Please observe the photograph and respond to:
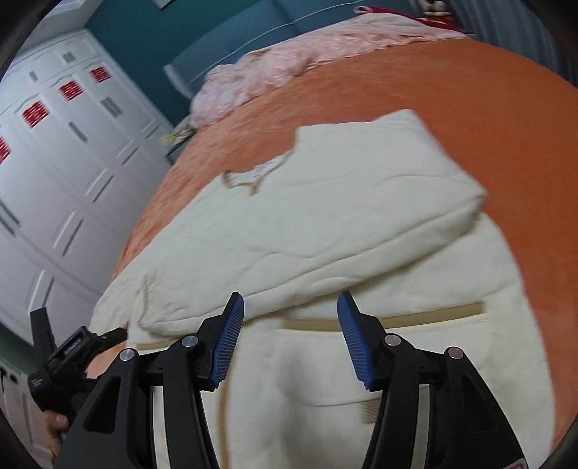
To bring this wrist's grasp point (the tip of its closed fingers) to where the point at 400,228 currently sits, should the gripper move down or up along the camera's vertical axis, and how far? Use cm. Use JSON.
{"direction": "up", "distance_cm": 4.9}

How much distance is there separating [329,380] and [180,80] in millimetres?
2003

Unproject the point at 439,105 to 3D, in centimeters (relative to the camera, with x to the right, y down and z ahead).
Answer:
(26.9, -24.8, 28.0)

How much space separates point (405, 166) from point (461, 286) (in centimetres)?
13.3

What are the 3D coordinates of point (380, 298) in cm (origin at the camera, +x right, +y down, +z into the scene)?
(6.7, 4.0, 15.3)

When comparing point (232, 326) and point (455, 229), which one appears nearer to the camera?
point (232, 326)

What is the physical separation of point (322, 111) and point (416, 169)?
1.220 ft

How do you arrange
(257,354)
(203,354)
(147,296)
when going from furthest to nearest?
(147,296) → (257,354) → (203,354)

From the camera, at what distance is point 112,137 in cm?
116.8

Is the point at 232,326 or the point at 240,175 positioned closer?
the point at 232,326

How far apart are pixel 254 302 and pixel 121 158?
1.75 meters

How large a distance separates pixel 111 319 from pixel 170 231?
26.5 cm

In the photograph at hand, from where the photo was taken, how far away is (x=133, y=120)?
53.64 inches

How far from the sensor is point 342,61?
76.9 centimetres

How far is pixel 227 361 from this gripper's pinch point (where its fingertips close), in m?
0.06

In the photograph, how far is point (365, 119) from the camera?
1.164 feet

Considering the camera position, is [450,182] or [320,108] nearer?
[450,182]

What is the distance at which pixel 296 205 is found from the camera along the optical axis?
0.26 meters

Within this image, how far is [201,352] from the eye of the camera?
73 mm

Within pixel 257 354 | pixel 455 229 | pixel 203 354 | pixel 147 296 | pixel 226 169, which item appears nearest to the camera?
pixel 203 354

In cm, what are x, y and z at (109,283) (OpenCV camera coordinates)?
(-107.9, 24.0, 100.8)

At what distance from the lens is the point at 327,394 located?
13.0 cm

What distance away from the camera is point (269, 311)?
7.77 inches

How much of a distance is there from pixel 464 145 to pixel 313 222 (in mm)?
236

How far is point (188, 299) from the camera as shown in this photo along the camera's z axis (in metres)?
0.26

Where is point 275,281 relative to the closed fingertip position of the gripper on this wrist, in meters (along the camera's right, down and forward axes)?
(-0.015, 0.000, 0.085)

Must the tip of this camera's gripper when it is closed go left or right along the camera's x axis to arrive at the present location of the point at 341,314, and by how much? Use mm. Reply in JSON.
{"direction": "right", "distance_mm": 26}
